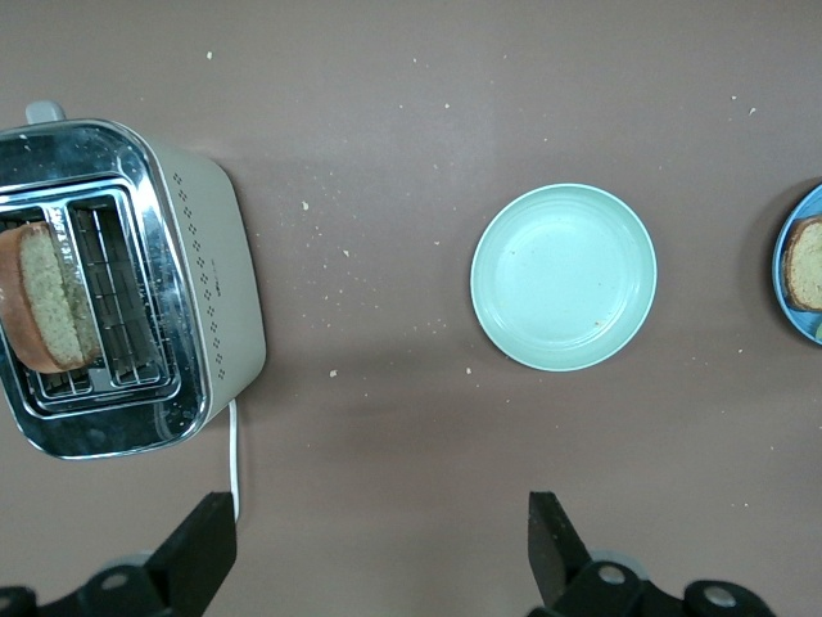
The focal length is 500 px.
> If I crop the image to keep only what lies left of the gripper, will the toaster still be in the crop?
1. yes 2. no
1.
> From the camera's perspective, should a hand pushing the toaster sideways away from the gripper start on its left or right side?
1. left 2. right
2.
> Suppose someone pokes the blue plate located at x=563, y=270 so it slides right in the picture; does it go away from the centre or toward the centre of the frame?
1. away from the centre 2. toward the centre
1.
